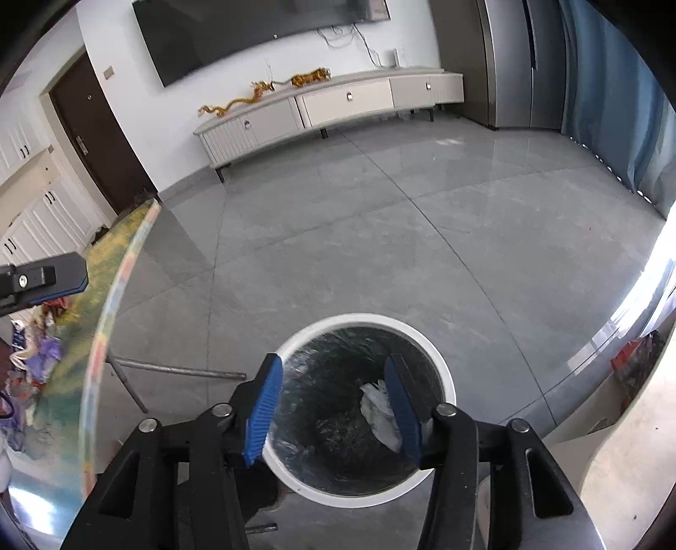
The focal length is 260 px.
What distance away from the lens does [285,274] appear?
0.836 metres

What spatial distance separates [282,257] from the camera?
890 millimetres

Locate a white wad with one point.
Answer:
[380,408]

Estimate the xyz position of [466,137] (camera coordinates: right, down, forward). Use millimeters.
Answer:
(814, -966, 1233)

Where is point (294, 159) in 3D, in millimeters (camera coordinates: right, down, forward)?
(-239, -816, 1411)

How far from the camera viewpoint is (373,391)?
42.5 centimetres

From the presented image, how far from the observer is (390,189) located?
3.292 ft

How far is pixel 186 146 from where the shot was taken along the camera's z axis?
1453mm

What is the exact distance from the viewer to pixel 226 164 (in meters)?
1.506

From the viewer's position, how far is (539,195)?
82.0 centimetres

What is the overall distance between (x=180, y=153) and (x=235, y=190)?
29.06 inches

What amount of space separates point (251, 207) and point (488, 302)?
1087 millimetres

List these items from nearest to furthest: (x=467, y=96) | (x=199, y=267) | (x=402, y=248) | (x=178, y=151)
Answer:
1. (x=402, y=248)
2. (x=199, y=267)
3. (x=467, y=96)
4. (x=178, y=151)

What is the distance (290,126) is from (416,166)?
0.819m

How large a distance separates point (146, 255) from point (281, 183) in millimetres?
886

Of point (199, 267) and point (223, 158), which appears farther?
point (223, 158)

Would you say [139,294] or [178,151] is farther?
[178,151]

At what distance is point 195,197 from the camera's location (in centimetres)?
148.3
